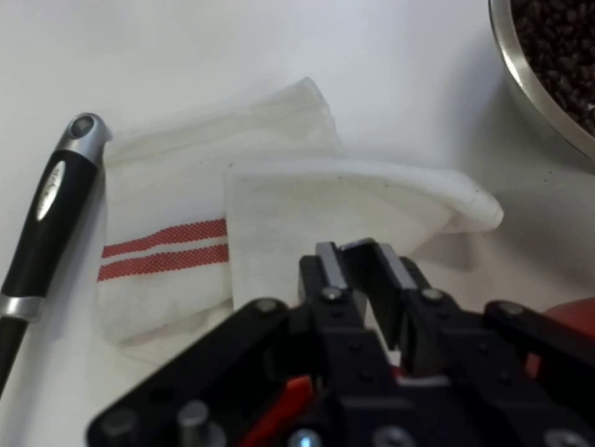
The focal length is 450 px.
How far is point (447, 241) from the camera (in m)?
0.27
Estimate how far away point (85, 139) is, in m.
0.27
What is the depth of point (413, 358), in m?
0.13
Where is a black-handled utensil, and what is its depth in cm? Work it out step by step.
Pixel: (74, 160)
Endpoints: (7, 273), (47, 289)
Size in pixels = √((47 - 7)² + (289 - 273)²) = 43 px
Physical size ≈ 2.3 cm
Distance = focal length · physical size / size in pixels = 450 · 2.3 / 43 = 24.1 cm
